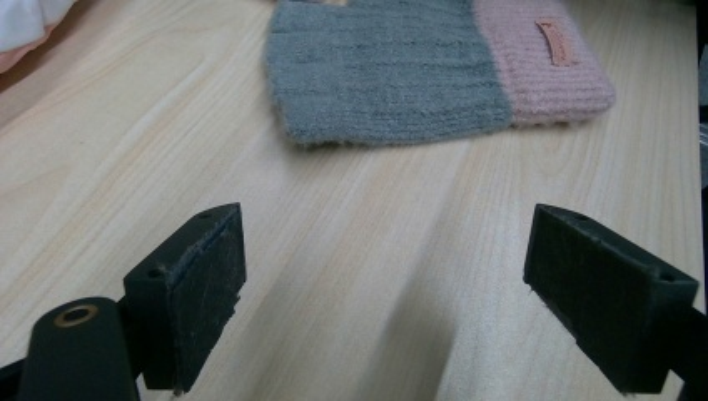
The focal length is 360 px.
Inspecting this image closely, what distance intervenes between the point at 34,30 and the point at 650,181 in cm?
26.5

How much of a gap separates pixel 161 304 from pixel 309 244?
7.1 centimetres

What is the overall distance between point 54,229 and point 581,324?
0.514ft

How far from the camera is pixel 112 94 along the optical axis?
0.149 meters

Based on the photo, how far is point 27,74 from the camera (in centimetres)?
14.8

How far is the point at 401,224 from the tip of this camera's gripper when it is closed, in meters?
0.026

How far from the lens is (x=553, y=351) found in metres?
0.123

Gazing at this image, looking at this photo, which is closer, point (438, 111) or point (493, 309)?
point (493, 309)

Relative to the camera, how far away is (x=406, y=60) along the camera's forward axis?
0.160 m

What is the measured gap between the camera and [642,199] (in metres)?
0.159

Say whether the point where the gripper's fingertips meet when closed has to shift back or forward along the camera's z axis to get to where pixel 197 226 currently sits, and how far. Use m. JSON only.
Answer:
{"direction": "back", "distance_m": 0.035}

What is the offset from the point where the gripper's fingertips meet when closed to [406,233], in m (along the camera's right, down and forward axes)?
(0.010, 0.005, 0.023)

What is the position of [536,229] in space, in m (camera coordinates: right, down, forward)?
(0.044, 0.007, 0.088)

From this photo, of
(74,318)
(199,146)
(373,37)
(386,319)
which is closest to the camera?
(74,318)

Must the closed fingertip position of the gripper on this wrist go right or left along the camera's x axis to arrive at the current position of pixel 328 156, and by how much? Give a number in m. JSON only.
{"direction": "left", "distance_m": 0.020}

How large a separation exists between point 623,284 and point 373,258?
7.7 cm

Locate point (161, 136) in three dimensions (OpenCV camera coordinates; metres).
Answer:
(-0.077, -0.026, 0.143)

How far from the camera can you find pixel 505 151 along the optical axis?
16.2 cm

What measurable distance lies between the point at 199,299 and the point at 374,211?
0.264ft

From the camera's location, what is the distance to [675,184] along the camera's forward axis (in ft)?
0.542

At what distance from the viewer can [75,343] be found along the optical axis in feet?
0.174

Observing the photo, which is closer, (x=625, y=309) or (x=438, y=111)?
(x=625, y=309)

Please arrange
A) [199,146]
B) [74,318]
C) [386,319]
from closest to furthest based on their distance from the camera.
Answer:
[74,318], [386,319], [199,146]

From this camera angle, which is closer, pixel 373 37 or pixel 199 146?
pixel 199 146

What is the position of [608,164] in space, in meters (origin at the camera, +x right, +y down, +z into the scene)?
(0.117, -0.017, 0.165)

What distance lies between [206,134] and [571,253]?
13.2cm

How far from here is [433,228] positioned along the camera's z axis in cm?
13.9
